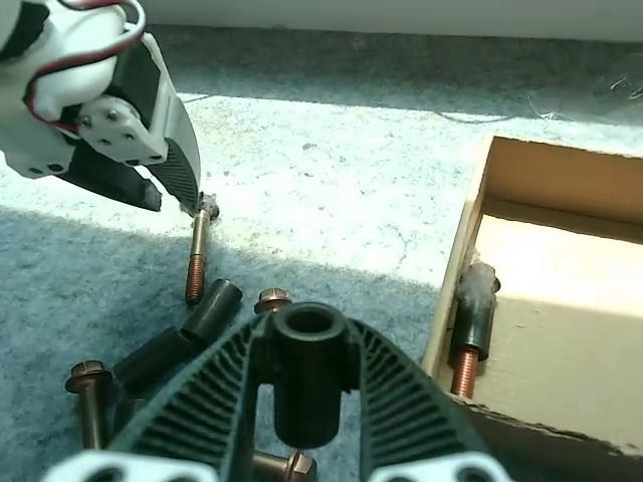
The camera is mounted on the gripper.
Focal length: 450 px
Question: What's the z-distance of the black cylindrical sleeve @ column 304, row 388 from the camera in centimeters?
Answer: 11.6 centimetres.

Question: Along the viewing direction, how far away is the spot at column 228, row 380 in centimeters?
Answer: 9.7 centimetres.

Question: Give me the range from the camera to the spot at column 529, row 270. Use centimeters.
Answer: 25.1 centimetres.

